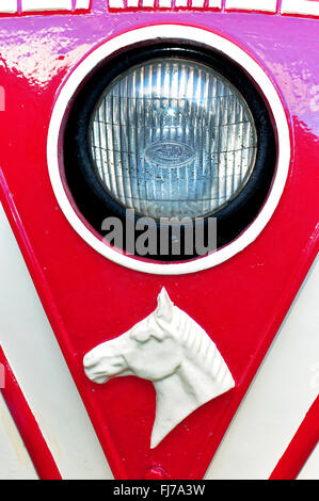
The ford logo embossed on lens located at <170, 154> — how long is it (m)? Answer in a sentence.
The estimated length of the ford logo embossed on lens located at <170, 154> is 0.044m.

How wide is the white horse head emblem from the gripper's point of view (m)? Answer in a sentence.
The white horse head emblem has a width of 0.128m.

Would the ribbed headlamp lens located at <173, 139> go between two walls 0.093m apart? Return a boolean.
false

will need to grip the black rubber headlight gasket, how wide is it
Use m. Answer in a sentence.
From the image, the width of the black rubber headlight gasket is estimated at 0.195m.

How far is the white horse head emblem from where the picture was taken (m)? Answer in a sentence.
The white horse head emblem sits 0.897m from the camera.

